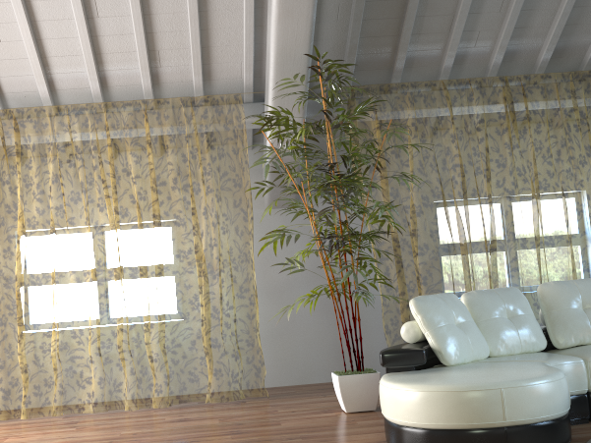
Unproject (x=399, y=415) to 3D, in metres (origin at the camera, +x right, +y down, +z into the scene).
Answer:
(0.51, 0.96, 4.34)

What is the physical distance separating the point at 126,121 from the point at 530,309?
10.1 m

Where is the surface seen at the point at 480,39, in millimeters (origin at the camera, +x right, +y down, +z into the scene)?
(1546, -1525, 7367)

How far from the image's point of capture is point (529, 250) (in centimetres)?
1201

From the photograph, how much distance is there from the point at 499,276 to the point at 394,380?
28.1 ft

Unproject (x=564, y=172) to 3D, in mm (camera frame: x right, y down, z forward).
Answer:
(3840, -704, 12629)

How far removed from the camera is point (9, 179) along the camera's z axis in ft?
50.5

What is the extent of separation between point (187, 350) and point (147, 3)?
27.5 ft

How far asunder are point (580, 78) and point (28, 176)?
9.31m

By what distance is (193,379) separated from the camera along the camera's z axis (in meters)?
13.9

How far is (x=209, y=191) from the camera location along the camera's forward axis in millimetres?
13916

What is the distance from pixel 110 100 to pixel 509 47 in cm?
345

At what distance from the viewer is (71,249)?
1488cm

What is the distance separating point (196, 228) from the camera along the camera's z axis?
20.3m

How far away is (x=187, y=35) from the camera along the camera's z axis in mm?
6893

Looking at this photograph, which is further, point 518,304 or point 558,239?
point 558,239

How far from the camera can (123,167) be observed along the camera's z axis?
14.8 meters

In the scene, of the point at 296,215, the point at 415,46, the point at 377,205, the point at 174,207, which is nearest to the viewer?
the point at 377,205

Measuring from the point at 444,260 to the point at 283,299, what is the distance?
5218 mm

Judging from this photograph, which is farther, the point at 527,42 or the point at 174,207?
the point at 174,207

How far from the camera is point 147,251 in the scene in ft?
47.2

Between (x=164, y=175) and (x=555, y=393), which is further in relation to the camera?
(x=164, y=175)

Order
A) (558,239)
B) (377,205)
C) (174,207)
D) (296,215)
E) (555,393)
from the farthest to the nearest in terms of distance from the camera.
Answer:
(174,207)
(558,239)
(296,215)
(377,205)
(555,393)
